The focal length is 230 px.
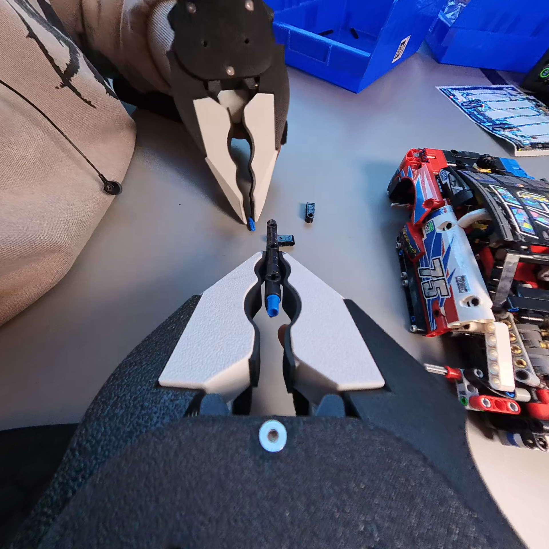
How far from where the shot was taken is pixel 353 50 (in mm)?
324

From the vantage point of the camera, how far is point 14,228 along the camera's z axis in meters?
0.148

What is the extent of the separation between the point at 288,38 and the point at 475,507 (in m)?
0.526

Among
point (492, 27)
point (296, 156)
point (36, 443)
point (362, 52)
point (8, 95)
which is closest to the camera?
point (36, 443)

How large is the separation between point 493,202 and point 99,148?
0.325 m

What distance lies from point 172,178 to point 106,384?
9.34 inches

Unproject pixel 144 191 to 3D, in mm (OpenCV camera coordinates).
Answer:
(-134, -85, 238)

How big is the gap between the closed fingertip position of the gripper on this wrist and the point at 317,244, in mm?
79

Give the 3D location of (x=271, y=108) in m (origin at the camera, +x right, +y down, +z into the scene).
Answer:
(-0.003, -0.135, 0.187)

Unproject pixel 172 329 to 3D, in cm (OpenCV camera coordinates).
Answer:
(-3.5, 1.9, 8.0)

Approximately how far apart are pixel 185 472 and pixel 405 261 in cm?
21.5

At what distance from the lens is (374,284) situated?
201 mm

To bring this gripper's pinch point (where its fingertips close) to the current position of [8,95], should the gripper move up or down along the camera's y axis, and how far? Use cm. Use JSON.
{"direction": "up", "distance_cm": 10.5}

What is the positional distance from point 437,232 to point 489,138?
283mm

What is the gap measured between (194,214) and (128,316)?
4.34 inches

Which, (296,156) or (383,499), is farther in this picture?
(296,156)

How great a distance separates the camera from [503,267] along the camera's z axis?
0.459 ft

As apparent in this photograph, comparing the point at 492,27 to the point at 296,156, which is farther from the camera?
the point at 492,27

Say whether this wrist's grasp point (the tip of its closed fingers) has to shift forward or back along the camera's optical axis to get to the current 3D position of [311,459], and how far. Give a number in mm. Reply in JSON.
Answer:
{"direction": "back", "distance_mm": 107}

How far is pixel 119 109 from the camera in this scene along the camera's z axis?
241 mm

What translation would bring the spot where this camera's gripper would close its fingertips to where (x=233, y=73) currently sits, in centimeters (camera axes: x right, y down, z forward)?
(-3.1, -13.7, 2.2)

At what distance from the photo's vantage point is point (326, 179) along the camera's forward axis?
26.5cm

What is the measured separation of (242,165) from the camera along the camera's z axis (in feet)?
0.874

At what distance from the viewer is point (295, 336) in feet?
0.255

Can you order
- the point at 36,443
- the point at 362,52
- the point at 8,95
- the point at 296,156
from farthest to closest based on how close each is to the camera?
the point at 362,52
the point at 296,156
the point at 8,95
the point at 36,443

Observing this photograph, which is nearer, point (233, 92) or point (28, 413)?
point (28, 413)

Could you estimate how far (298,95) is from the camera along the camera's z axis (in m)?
0.357
